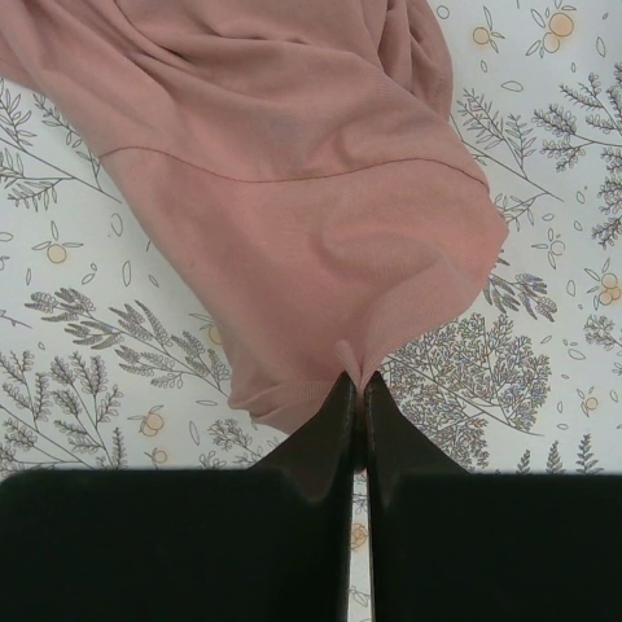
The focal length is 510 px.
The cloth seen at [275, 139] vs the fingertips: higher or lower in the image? higher
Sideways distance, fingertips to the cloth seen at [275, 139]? 1.5 inches left
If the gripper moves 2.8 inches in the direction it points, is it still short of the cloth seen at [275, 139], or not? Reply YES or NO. YES
